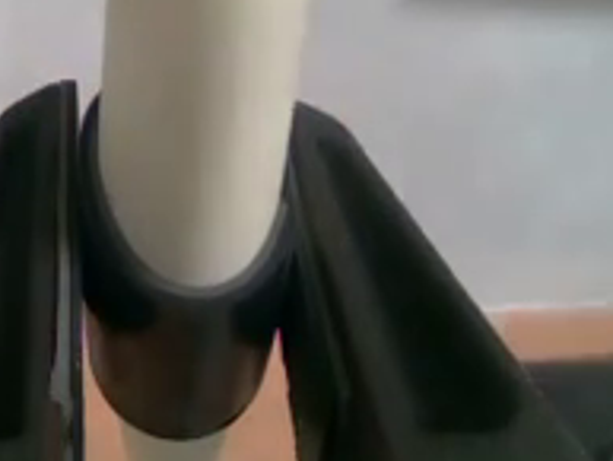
- depth of the point at (538, 195) (mm): 1038
- the point at (566, 252) depth (from camera) (mm): 1110
- the point at (449, 182) z distance from camera (mm): 973
- depth reading for the point at (579, 364) (mm): 1006
